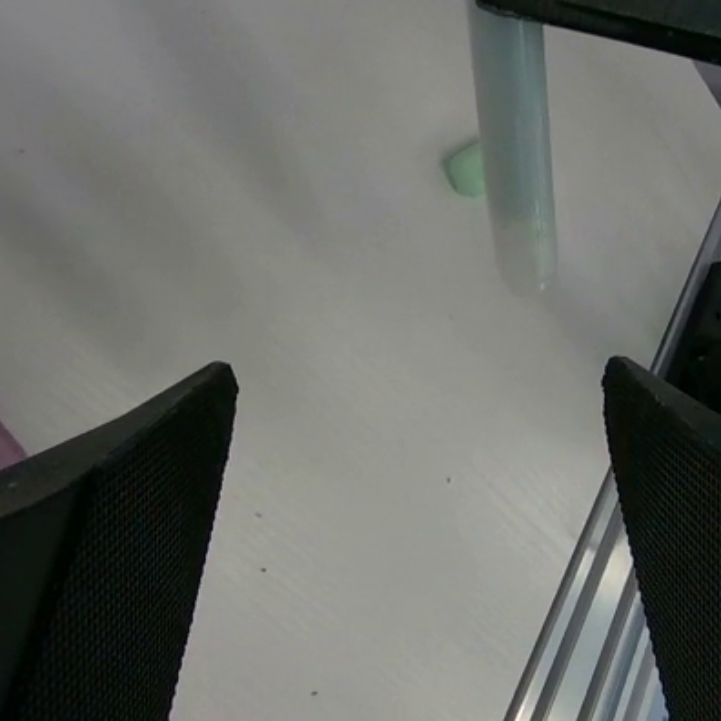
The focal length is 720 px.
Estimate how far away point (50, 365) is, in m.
0.240
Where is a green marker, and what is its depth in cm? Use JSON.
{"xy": [507, 46], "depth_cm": 14.0}
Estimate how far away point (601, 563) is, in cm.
39.0
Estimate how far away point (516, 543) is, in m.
0.355
